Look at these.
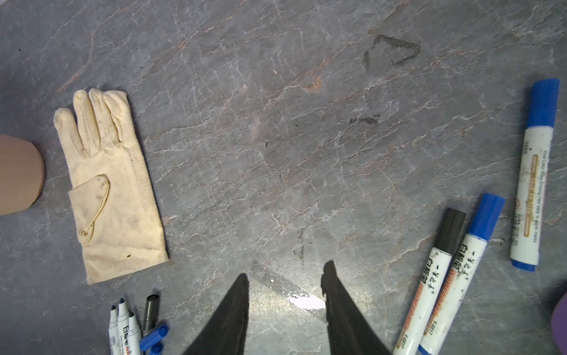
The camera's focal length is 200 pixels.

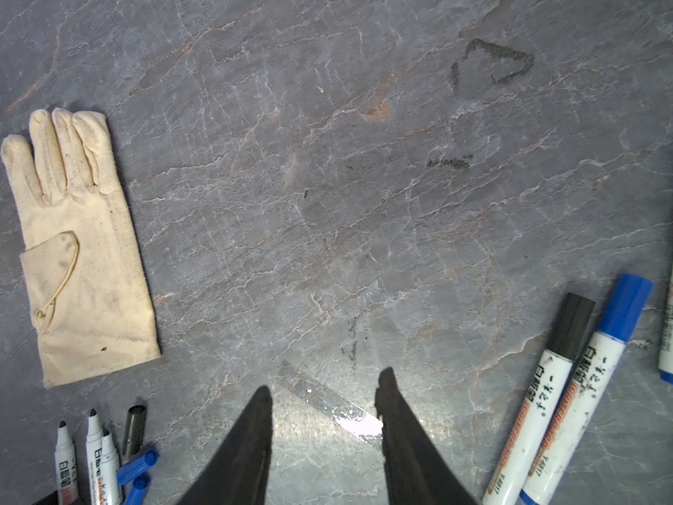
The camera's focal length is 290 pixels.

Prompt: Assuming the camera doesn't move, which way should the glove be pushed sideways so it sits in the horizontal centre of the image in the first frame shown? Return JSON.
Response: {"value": "right"}

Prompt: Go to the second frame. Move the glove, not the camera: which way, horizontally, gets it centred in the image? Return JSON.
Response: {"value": "right"}

